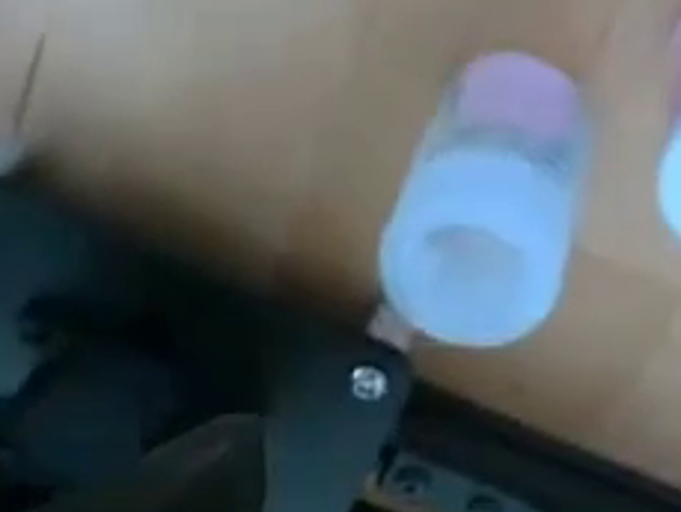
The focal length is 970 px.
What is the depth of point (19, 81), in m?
0.227
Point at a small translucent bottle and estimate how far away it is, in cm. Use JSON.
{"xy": [477, 239], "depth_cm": 15.9}
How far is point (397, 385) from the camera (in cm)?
23.0
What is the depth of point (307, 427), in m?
0.242
